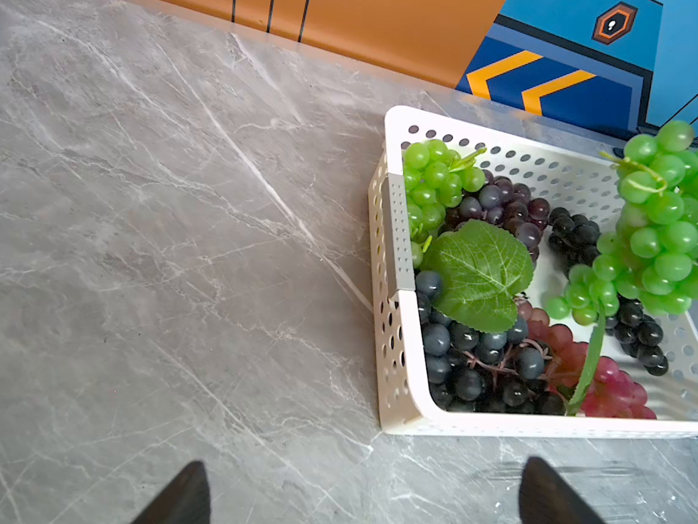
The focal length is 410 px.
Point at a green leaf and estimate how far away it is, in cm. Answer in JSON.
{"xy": [481, 261], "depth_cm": 27.6}
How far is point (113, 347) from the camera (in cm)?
24.0
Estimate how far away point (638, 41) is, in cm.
49.7
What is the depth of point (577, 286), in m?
0.319
